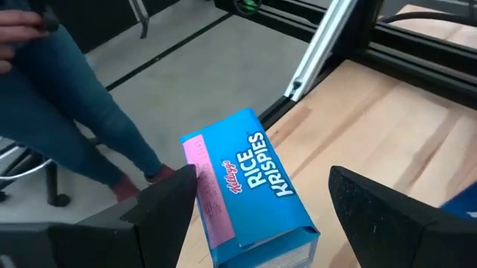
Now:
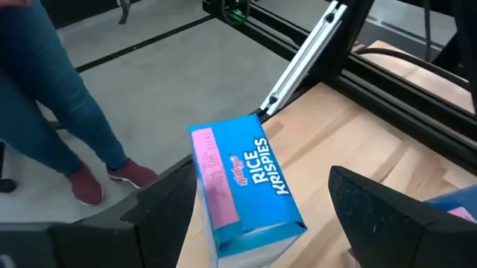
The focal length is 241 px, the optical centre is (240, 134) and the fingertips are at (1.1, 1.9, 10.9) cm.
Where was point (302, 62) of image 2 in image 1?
[323, 41]
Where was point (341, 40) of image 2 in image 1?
[364, 10]
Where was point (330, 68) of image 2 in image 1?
[355, 43]
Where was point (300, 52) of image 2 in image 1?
[320, 31]
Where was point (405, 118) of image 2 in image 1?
[451, 84]
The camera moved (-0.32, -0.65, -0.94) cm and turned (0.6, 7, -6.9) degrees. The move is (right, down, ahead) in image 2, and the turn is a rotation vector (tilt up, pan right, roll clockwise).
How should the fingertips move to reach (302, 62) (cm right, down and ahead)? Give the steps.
Match in image 1: (323, 41)
Lens distortion: small
With the camera's turn undone = (323, 41) rotated by (-0.6, -7, 6.9) degrees = (301, 56)
Disparity in y = 56 - 62 = -6 px, too small to triangulate
Depth by eye ≈ 29.1 cm
Right of the camera = (x - centre x) × depth / focal length = (302 - 240) × 29.1 / 241 = 7.5 cm
Down from the camera = (y - centre y) × depth / focal length = (62 - 134) × 29.1 / 241 = -8.7 cm
Offset = (right, down, depth) - fingertips = (7.5, -8.7, 29.1) - (1.1, 1.9, 10.9) = (6.4, -10.6, 18.2) cm
Between the fingers? no
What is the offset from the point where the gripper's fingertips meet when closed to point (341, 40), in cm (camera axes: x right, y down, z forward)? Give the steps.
Match in image 1: (364, 10)
Lens distortion: small
With the camera's turn undone = (364, 10) rotated by (-0.6, -7, 6.9) degrees = (341, 33)
Disparity in y = 33 - 40 = -7 px, too small to triangulate
Depth by eye ≈ 29.7 cm
Right of the camera = (x - centre x) × depth / focal length = (341 - 240) × 29.7 / 241 = 12.4 cm
Down from the camera = (y - centre y) × depth / focal length = (40 - 134) × 29.7 / 241 = -11.6 cm
Offset = (right, down, depth) - fingertips = (12.4, -11.6, 29.7) - (1.1, 1.9, 10.9) = (11.3, -13.5, 18.8) cm
Between the fingers? no
